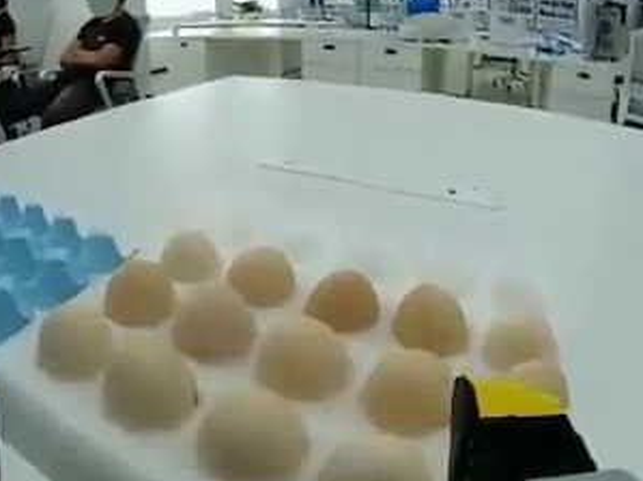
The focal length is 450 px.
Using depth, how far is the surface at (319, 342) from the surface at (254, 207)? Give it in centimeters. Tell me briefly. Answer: Roughly 27.6 cm.
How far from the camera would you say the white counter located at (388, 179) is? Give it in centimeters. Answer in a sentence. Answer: It's about 54.0 cm away.
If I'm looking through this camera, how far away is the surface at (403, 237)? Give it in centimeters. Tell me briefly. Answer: Close to 41.7 cm.
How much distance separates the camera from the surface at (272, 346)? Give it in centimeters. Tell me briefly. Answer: About 21.5 cm from the camera.
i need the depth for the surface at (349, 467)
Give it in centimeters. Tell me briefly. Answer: 15.8 cm from the camera.
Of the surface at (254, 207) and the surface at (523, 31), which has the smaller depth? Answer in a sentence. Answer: That would be the surface at (254, 207).
